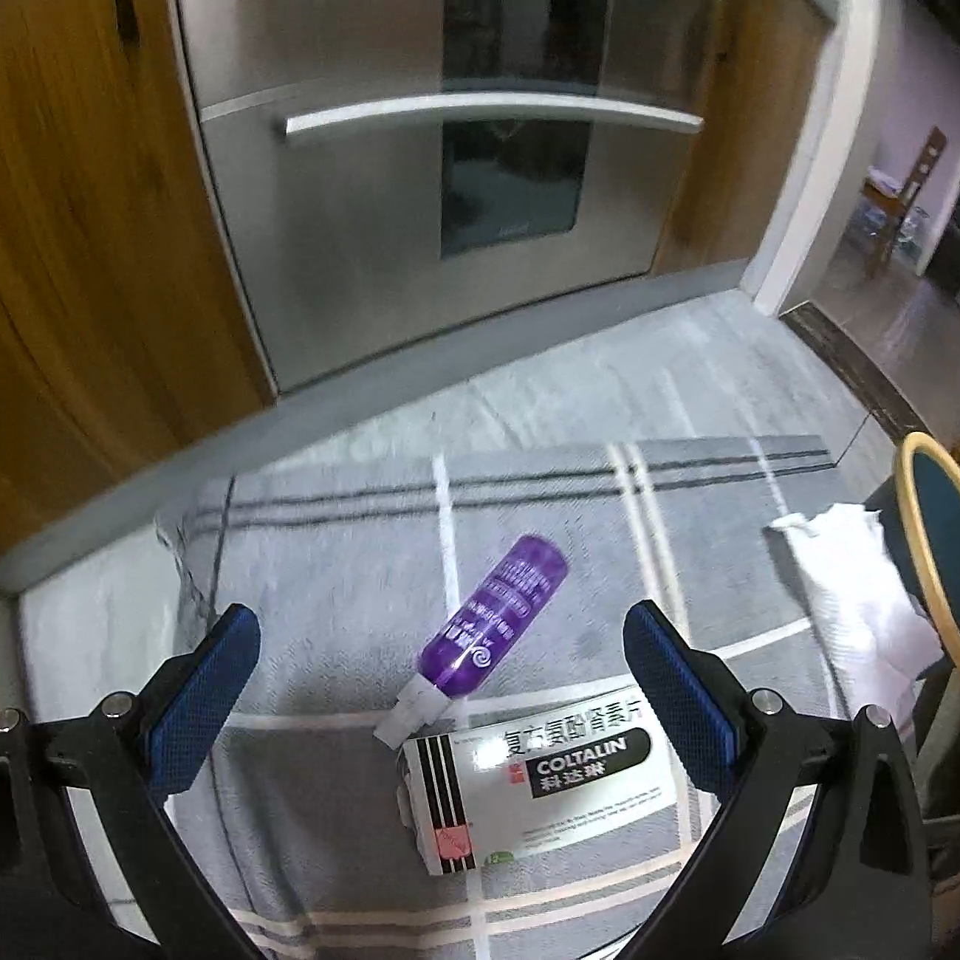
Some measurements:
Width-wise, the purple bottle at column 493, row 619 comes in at 0.03m.
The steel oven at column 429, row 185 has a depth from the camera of 0.36m.
